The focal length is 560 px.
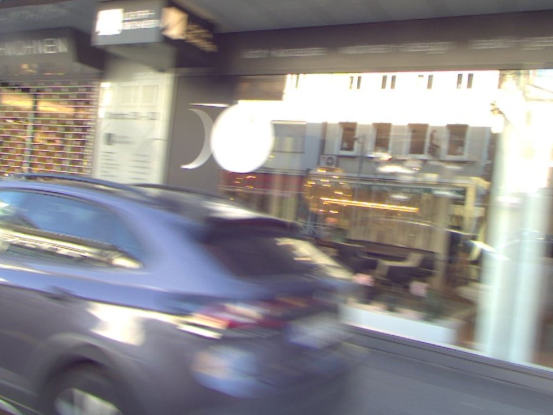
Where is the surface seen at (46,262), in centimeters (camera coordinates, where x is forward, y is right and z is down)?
(289, -121, 28)

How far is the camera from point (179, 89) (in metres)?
7.55

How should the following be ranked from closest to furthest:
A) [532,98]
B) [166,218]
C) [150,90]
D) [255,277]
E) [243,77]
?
[255,277]
[166,218]
[532,98]
[243,77]
[150,90]

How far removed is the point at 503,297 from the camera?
5.62 m

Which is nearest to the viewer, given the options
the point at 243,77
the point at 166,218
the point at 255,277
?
the point at 255,277

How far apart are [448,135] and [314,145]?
3315mm

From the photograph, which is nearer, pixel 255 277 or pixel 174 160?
pixel 255 277

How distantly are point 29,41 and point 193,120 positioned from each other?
2928 millimetres

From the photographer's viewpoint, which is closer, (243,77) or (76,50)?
(243,77)

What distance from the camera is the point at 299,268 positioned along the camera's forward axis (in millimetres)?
2876

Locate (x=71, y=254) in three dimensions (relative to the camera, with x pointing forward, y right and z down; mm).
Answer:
(3134, -1170, 256)

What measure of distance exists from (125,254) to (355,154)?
1234 cm

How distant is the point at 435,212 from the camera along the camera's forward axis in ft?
39.2

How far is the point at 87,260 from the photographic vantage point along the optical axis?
2821 millimetres

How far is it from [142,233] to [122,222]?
20 centimetres

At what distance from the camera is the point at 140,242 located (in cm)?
271

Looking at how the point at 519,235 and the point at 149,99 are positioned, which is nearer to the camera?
the point at 519,235

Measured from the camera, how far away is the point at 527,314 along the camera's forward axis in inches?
217

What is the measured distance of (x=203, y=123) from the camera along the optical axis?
7.40 metres

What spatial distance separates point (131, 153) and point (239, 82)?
1989mm

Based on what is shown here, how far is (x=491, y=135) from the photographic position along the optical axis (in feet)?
32.7

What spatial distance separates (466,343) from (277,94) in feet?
14.1

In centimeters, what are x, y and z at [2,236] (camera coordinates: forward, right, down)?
(315, -158, 16)
